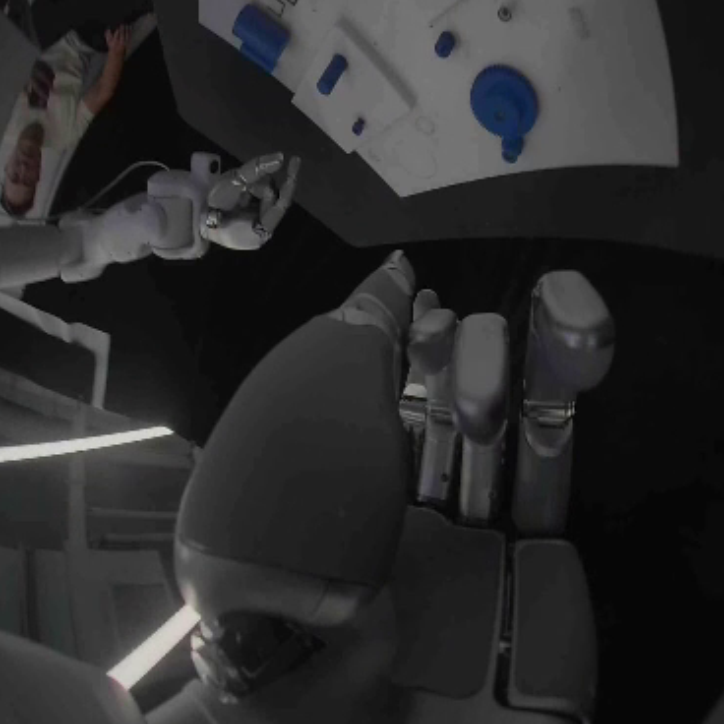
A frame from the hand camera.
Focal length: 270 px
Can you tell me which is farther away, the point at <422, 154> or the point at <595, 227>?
point at <422, 154>
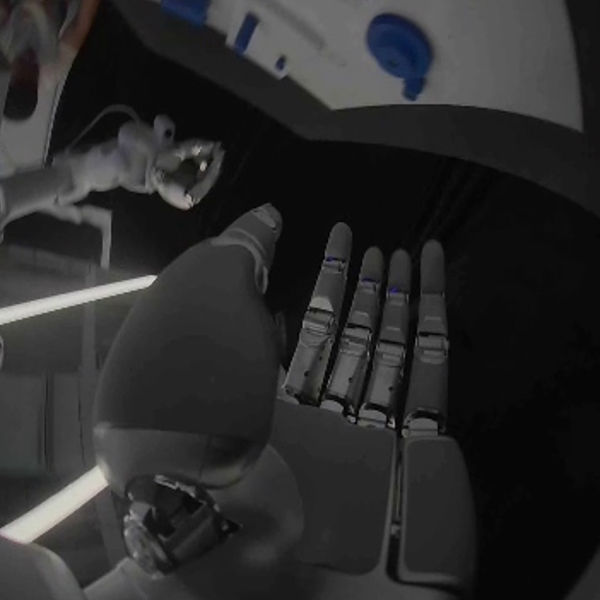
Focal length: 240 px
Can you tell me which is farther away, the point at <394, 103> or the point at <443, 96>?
point at <394, 103>
